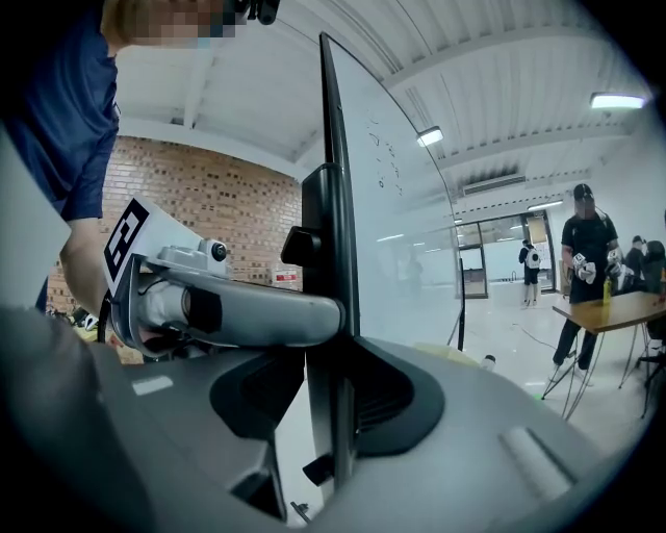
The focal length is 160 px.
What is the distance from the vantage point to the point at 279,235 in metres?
1.644

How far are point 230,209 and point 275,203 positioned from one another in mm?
503

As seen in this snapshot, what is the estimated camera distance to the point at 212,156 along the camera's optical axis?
3.724ft

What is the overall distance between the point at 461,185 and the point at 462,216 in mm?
1586

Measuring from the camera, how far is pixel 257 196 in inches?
58.42

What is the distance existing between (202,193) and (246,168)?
1.785 feet

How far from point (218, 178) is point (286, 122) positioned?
3.205ft

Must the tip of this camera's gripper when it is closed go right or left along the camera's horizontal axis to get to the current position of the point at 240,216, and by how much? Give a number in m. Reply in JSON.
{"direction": "left", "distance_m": 0.890}

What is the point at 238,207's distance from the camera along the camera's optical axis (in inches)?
52.73

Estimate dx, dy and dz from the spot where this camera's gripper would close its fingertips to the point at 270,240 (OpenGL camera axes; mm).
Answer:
(-657, 284, -1456)

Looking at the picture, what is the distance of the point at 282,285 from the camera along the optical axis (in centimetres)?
131.2

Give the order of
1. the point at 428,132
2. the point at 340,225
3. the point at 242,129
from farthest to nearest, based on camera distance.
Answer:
1. the point at 242,129
2. the point at 428,132
3. the point at 340,225

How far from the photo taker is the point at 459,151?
166.0 cm

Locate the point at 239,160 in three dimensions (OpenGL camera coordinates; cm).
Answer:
(-99.2, 108.4, -133.9)

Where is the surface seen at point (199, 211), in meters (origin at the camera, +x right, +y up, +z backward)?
(-1.172, 0.447, -1.083)

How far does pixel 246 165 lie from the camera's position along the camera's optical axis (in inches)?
54.75

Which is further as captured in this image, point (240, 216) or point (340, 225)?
point (240, 216)

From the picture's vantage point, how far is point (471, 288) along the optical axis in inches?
144.96

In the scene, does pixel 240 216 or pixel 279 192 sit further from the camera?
pixel 279 192

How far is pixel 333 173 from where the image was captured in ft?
0.322

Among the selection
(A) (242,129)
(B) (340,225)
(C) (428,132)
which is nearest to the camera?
(B) (340,225)

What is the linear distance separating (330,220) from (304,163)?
2287mm

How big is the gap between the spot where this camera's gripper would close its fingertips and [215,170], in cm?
181.7

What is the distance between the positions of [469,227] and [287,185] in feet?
16.016

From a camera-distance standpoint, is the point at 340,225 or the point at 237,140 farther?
the point at 237,140

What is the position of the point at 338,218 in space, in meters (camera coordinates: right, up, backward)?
(0.003, 0.028, -0.096)
